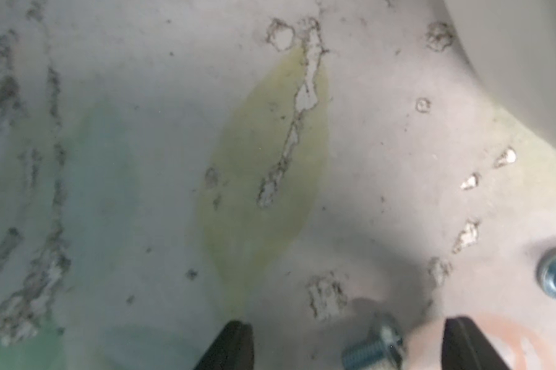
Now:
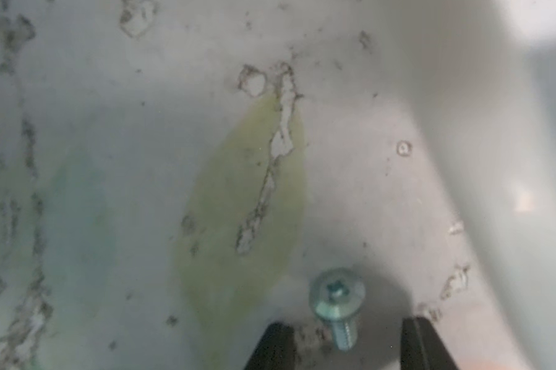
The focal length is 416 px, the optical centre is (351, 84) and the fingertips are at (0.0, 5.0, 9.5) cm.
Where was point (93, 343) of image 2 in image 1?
[111, 297]
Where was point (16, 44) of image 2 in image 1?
out of view
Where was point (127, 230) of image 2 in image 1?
[150, 182]
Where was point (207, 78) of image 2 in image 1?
[236, 30]
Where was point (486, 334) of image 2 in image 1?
[494, 287]
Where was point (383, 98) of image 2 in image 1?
[405, 55]
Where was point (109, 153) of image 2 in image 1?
[135, 103]
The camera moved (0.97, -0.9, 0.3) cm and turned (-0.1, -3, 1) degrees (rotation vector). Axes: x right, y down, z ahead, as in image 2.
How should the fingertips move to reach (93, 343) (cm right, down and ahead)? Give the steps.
In image 1: (111, 297)
Lens distortion: small
Without the rotation = (111, 297) rotated by (0.1, 3, -1) degrees = (143, 294)
Disparity in x = 143 − 93 = 50 px
Pixels from centre = 143 − 351 = -208 px
Depth = (focal length × move right − pixels from centre × move ahead) / disparity = (416 × 0.97 − (-208) × 0.3) / 50 = (403.52 − (-62.4)) / 50 = 465.92 / 50 = 9.3 cm
Right of the camera ≈ -5.8 cm
Down from the camera ≈ 5.4 cm
Offset = (right, down, depth) − fingertips = (-5.8, 5.4, 9.3) − (0.0, 5.0, 9.5) = (-5.8, 0.4, -0.2) cm
Between the fingers? no
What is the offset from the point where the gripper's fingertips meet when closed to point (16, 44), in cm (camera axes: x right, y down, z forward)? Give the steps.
In image 1: out of view, so can't triangulate
Estimated depth ≈ 8.2 cm
Right of the camera = (x − centre x) × depth / focal length = (16 − 351) × 8.2 / 416 = -6.6 cm
Down from the camera = (y − centre y) × depth / focal length = (44 − 84) × 8.2 / 416 = -0.8 cm
Offset = (right, down, depth) − fingertips = (-6.6, -0.8, 8.2) − (0.0, 5.0, 9.5) = (-6.6, -5.8, -1.3) cm
Between the fingers? no
